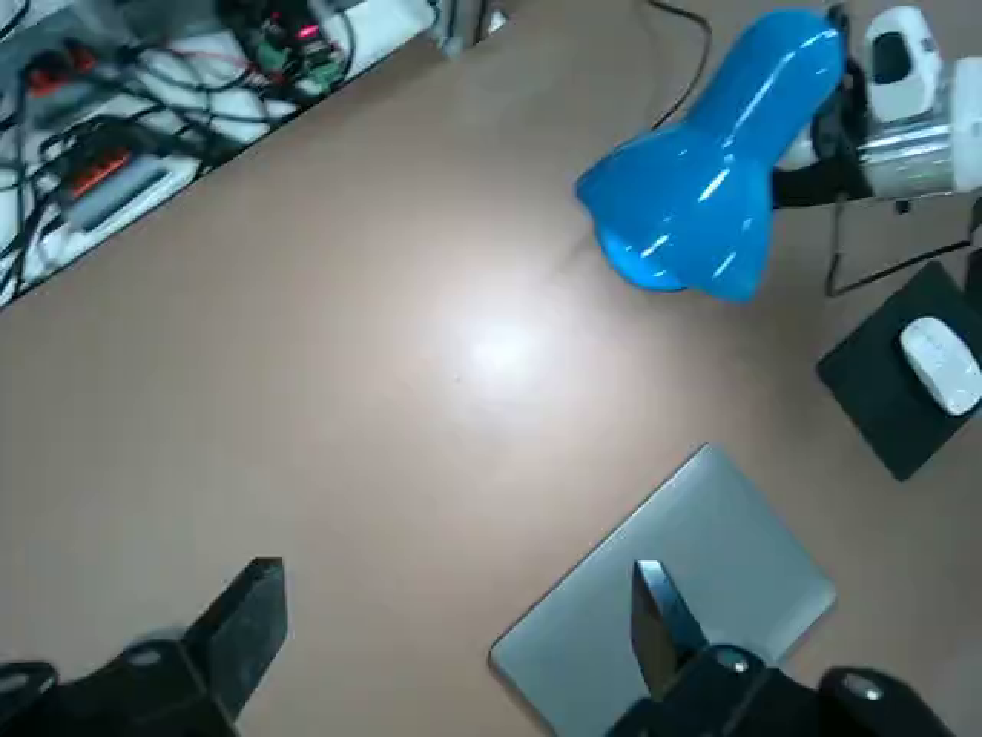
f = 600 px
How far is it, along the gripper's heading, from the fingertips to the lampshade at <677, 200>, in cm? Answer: The lampshade at <677, 200>: 13.5 cm.
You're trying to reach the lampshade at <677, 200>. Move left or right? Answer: Right, that's it.
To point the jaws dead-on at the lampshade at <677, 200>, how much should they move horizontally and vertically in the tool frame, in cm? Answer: Go 9.1 cm to the right and 11.6 cm up.
